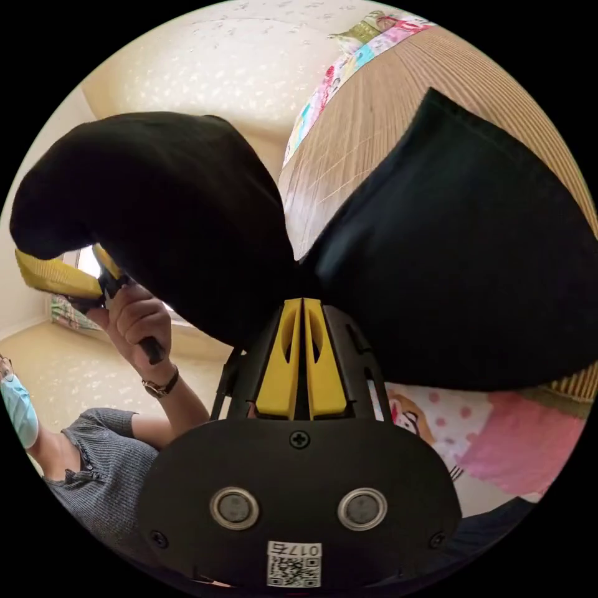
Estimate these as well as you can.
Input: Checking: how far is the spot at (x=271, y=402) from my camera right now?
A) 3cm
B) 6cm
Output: B
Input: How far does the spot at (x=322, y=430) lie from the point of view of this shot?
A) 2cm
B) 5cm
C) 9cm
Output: B
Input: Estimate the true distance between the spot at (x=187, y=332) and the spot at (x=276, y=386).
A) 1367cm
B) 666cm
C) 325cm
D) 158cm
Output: D
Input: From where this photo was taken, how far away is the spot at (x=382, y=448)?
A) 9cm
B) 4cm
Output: B
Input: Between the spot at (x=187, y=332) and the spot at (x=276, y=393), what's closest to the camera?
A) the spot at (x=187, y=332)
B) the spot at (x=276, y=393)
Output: B
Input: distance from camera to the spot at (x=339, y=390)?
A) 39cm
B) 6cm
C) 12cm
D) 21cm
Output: B
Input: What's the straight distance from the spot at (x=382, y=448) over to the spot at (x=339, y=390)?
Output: 3cm
